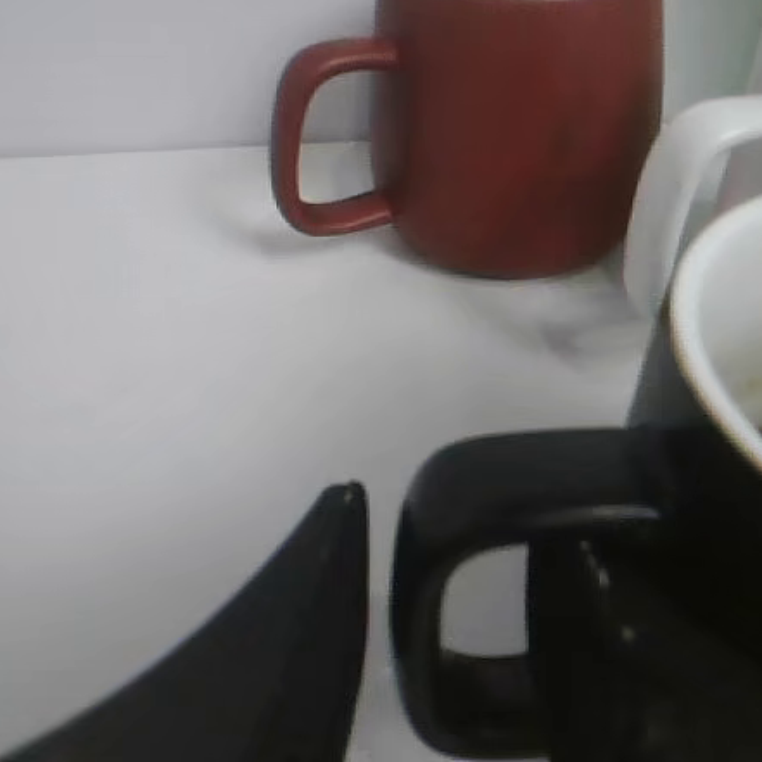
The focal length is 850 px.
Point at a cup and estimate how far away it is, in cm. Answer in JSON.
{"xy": [514, 52], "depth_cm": 21.4}
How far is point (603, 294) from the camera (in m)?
0.246
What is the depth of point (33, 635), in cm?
15.6
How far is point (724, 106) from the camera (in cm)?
17.5
